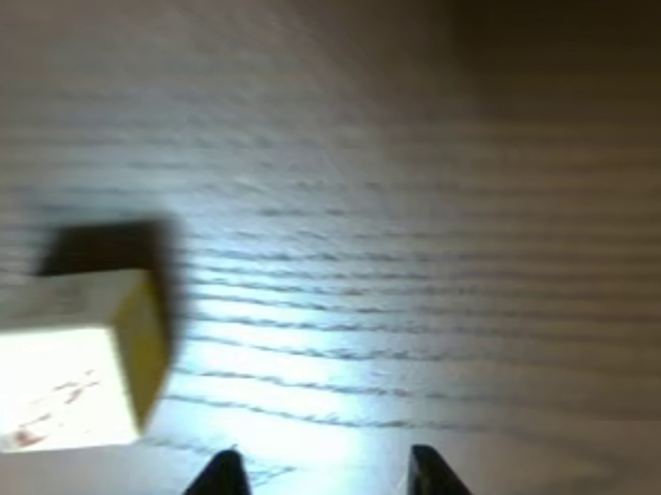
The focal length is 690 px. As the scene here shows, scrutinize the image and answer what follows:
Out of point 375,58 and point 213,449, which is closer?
point 375,58

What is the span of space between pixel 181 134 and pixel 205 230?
23 mm

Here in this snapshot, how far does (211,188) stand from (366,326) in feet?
0.16

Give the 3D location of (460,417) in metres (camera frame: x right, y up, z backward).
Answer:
(0.033, -0.043, -0.176)

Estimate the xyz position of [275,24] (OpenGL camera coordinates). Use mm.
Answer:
(-12, 46, -143)

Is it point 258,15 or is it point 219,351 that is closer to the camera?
point 258,15

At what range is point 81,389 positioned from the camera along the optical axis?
0.14 metres

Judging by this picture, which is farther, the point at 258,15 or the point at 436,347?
the point at 436,347

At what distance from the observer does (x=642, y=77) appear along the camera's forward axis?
0.14m

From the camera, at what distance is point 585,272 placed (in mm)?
160

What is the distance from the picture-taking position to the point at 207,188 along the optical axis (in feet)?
0.51

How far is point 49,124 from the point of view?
0.15 metres

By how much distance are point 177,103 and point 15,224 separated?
50 mm

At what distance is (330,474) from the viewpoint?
0.18 meters

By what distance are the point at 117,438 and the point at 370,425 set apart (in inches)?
2.54

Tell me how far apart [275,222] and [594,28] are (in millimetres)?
79

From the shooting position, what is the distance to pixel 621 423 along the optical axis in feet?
0.57

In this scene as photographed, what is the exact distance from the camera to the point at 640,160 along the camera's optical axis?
15.0 centimetres

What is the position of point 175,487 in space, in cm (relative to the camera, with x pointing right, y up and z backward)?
(-4.3, -6.6, -18.7)

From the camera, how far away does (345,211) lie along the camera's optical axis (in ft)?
0.52

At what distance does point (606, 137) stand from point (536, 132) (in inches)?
0.59
